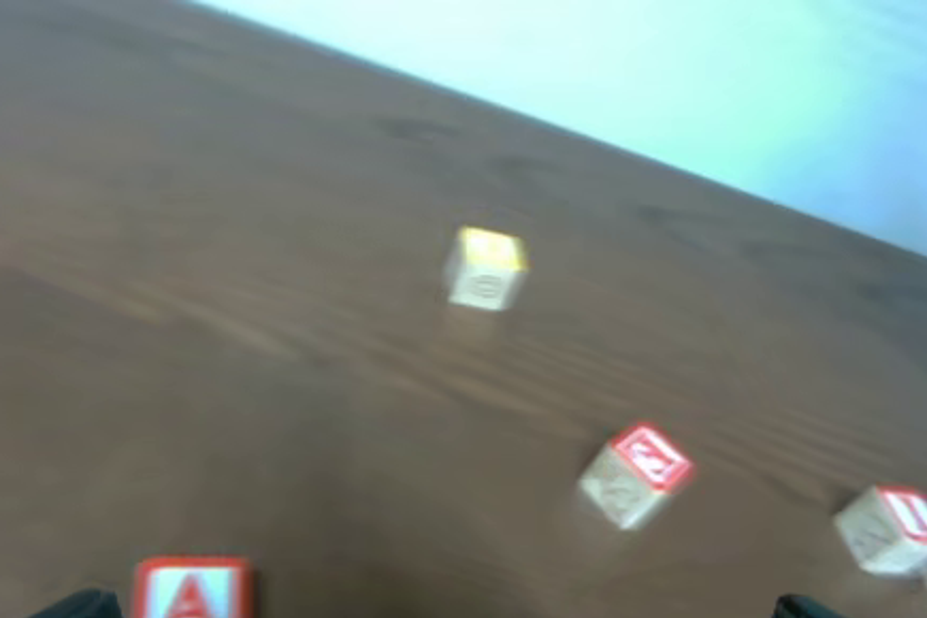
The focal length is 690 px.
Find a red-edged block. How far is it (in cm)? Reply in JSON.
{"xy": [893, 531], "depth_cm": 31.7}
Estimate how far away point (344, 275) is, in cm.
36.8
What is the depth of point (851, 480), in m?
0.38
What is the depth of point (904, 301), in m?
0.56
